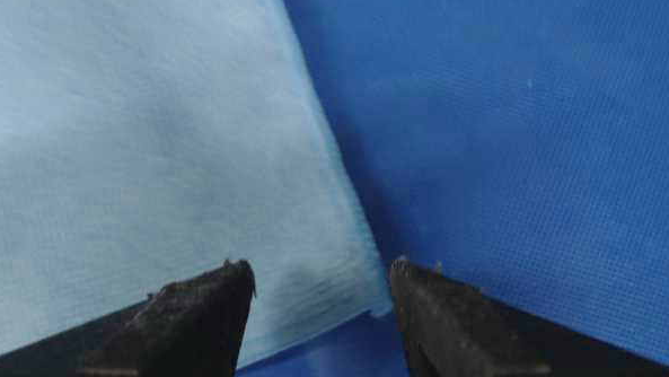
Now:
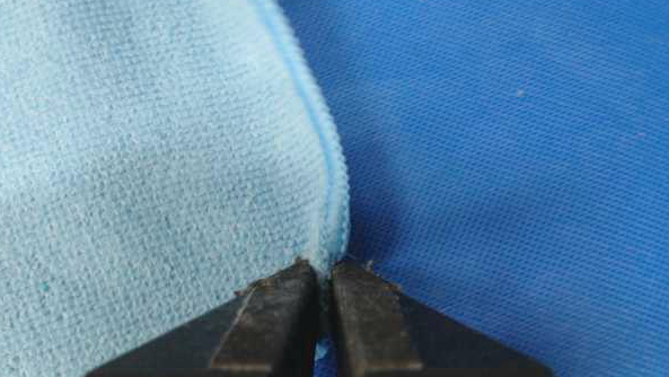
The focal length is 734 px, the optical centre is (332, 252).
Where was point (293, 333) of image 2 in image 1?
on the gripper
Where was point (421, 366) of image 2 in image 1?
on the gripper
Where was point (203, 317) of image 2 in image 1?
on the gripper
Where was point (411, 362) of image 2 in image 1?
on the gripper
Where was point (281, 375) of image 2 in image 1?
on the gripper
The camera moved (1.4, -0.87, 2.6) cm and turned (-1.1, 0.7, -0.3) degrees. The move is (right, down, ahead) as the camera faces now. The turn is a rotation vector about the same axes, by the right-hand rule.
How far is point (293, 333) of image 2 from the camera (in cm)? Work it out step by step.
In image 1: it moves with the camera, so can't triangulate
Depth by eye ≈ 10.5 cm
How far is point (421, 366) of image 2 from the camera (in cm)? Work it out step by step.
In image 1: it moves with the camera, so can't triangulate
Depth by eye ≈ 9.1 cm
